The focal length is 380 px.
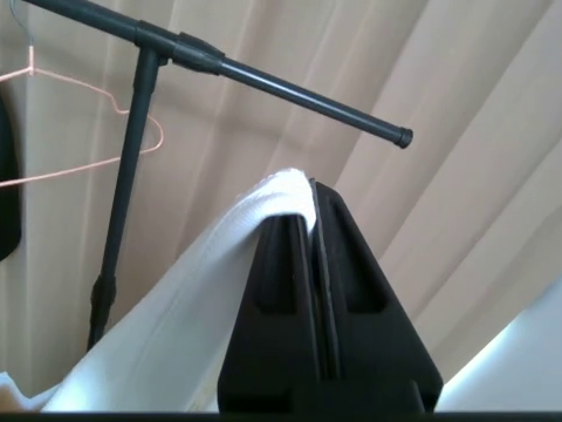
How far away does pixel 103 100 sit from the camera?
69.8cm

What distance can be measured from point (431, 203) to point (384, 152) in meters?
0.17

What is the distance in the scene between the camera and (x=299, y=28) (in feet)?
2.06

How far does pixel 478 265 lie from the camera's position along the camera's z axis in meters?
0.93

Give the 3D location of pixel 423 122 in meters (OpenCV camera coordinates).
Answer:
(0.270, -0.168, 0.721)

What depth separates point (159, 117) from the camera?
0.71 meters

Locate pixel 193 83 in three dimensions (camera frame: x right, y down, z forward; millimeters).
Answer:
(-156, -227, 676)

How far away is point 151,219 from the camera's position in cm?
83.4

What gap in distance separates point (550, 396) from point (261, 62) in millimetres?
1010

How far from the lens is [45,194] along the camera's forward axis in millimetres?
800

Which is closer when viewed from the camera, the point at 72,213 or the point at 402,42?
the point at 402,42

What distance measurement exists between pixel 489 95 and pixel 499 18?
129 mm

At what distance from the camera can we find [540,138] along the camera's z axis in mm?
745

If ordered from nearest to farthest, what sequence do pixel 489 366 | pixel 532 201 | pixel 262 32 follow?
pixel 262 32
pixel 532 201
pixel 489 366

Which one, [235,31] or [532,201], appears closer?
[235,31]

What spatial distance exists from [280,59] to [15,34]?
0.44m

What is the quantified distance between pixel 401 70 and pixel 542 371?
0.82 metres

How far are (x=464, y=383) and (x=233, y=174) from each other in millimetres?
958

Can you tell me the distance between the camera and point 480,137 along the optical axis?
74.0 centimetres

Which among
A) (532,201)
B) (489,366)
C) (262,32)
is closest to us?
(262,32)

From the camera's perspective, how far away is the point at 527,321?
1.00 meters

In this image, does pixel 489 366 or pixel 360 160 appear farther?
pixel 489 366

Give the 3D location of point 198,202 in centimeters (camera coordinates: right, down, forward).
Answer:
(-17.7, -1.9, 81.6)
